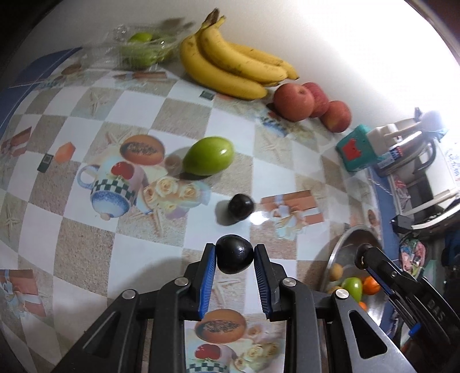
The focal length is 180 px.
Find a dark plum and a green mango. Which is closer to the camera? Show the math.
Dark plum: pixel (234, 253), depth ≈ 11.3 cm
Green mango: pixel (209, 155), depth ≈ 16.2 cm
Comparison: 11.3 < 16.2
Closer: dark plum
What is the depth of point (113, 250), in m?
0.130
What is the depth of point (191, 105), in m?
0.212
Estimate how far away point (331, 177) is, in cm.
27.8
